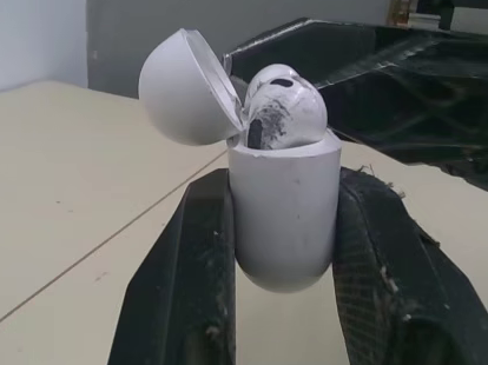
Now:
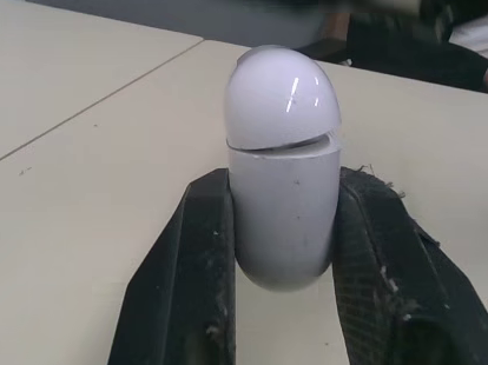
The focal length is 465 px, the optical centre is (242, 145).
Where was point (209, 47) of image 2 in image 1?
hidden
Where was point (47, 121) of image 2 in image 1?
[118, 221]
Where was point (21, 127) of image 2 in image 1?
[94, 228]
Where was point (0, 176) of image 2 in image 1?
[77, 282]
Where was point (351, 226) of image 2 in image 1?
on the gripper
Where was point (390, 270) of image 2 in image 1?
on the gripper
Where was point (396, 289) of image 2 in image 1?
on the gripper
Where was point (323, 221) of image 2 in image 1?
on the gripper
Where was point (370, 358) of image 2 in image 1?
on the gripper
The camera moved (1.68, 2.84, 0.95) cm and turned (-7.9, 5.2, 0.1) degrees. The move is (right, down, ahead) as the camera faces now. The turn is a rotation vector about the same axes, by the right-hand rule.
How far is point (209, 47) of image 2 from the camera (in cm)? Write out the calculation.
Same point in image 1: hidden, so can't triangulate
Estimated depth ≈ 56.8 cm
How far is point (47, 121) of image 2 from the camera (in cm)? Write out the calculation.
Same point in image 1: (118, 221)
Lens distortion: small
With the camera's turn undone = (118, 221) rotated by (7.9, -5.2, -0.1) degrees = (74, 158)
Disparity in y = 158 − 121 = 37 px
Pixels from centre = 158 − 145 = 13 px
Depth = (focal length × move down − pixels from centre × move ahead) / disparity = (465 × 2.84 − 13 × 0.95) / 37 = (1320.6 − 12.35) / 37 = 1308.25 / 37 = 35.4 cm
